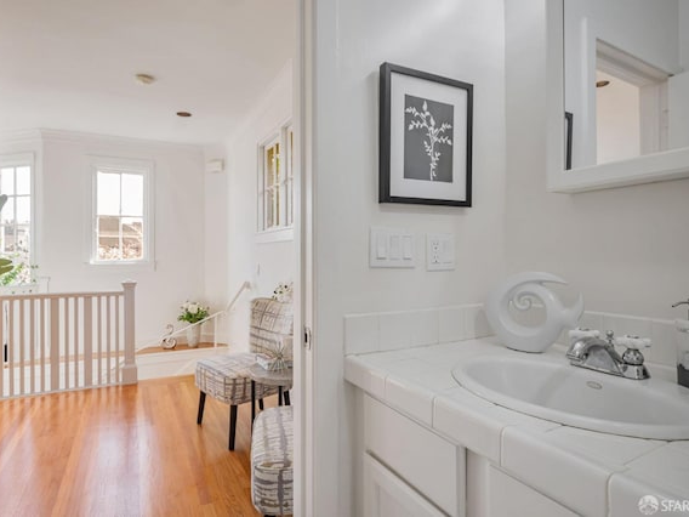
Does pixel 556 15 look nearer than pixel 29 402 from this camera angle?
Yes

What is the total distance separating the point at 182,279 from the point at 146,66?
2808 mm

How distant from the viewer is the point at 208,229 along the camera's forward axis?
16.9ft

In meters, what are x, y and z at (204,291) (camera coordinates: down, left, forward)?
(0.44, 1.86, 5.13)

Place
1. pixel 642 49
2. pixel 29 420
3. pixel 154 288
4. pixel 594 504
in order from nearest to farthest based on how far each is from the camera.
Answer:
1. pixel 594 504
2. pixel 642 49
3. pixel 29 420
4. pixel 154 288

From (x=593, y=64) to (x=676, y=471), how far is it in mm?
1067

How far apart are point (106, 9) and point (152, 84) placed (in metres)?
1.00

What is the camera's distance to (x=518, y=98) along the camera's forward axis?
1421mm

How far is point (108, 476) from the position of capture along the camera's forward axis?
6.84ft

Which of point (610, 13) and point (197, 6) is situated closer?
point (610, 13)

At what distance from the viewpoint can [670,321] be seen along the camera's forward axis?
1038mm

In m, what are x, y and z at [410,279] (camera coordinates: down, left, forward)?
(0.07, -0.21, 1.25)

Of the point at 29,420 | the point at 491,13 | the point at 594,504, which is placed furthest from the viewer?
the point at 29,420

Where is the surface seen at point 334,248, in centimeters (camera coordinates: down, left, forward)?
(-3, 3, 112)

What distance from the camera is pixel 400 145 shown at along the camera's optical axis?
121 cm

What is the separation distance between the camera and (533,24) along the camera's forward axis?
1.38m

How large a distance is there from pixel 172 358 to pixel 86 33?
3.39 metres

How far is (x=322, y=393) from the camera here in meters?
1.10

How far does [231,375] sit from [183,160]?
11.7ft

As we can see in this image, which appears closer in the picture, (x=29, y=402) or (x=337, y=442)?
(x=337, y=442)

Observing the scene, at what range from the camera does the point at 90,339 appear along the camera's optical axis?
350 cm

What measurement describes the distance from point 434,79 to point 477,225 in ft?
1.69

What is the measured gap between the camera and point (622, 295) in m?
1.14
